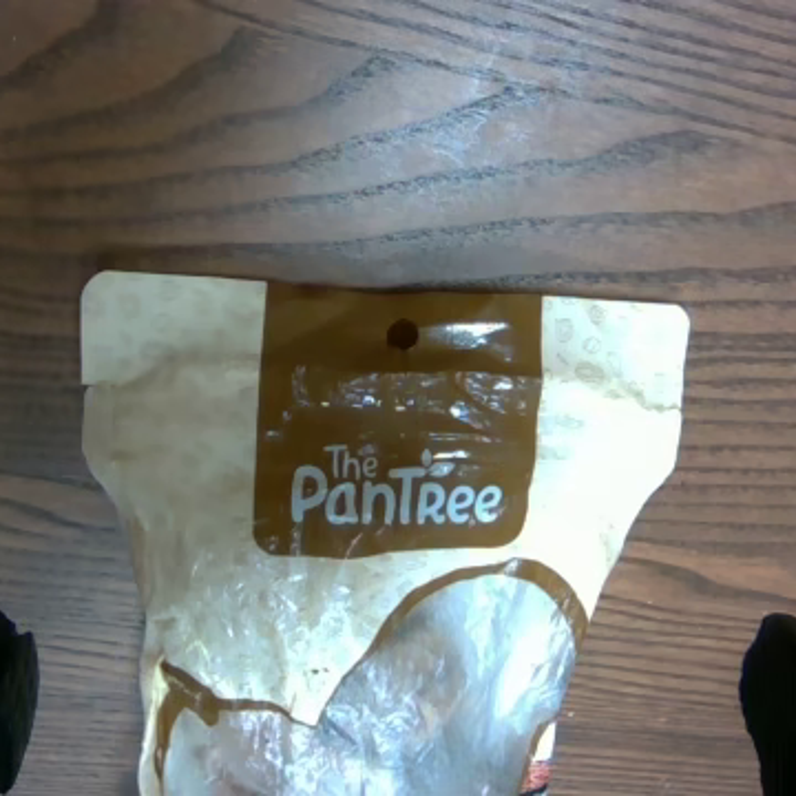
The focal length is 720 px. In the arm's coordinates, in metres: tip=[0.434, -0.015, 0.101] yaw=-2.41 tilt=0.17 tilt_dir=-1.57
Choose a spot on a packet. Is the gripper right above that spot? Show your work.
Packet: pixel (379, 456)
Spot straight below the gripper: (323, 432)
Gap right in the picture ≈ 0.013 m
Gap up in the picture ≈ -0.006 m
Picture right, in the arm's axes = (cos(yaw), sin(yaw)) = (cos(-2.41), sin(-2.41)) = (-0.744, -0.668)
Picture up, in the arm's axes = (-sin(yaw), cos(yaw)) = (0.668, -0.744)
Move = gap right · picture right + gap up · picture up = 0.013 · (-0.744, -0.668) + (-0.006) · (0.668, -0.744) = (-0.014, -0.004) m
New position = tip + move = (0.434, -0.015) + (-0.014, -0.004) = (0.420, -0.019) m
Distance to move = √((-0.014)² + (-0.004)²) = 0.015 m
Lined up (within 0.02 m)? 0.015 < 0.02, so yes
